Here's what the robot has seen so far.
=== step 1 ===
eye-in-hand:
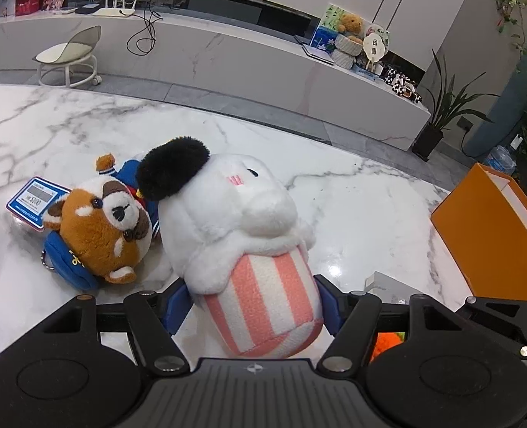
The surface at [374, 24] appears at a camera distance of 1257mm.
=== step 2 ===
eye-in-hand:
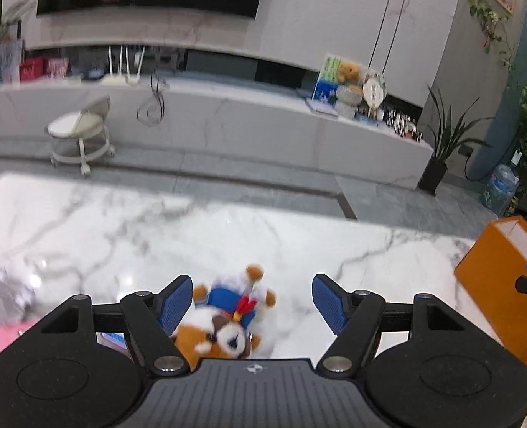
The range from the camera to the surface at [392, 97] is 1562mm.
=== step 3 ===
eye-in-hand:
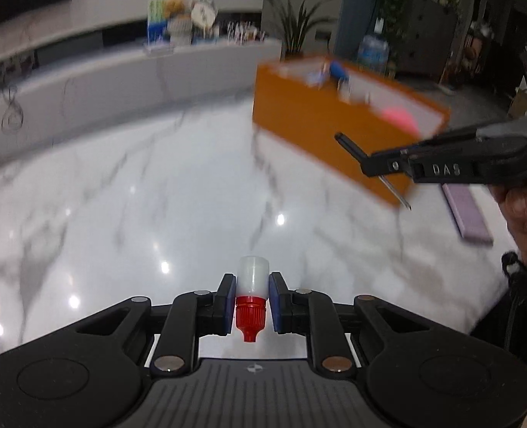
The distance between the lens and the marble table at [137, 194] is 362mm.
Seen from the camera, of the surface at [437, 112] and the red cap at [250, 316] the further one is the surface at [437, 112].
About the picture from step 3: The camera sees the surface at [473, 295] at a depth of 287mm.
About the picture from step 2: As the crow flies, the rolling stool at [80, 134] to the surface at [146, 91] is 374mm.
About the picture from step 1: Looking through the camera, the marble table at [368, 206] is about 355mm away.
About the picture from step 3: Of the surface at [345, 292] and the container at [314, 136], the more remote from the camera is the container at [314, 136].
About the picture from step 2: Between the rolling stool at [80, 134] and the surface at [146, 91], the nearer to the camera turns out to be the rolling stool at [80, 134].
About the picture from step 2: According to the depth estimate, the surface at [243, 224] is 401mm from the camera.
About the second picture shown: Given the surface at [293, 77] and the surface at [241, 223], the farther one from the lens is the surface at [293, 77].
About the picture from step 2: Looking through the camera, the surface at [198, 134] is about 1335mm away.
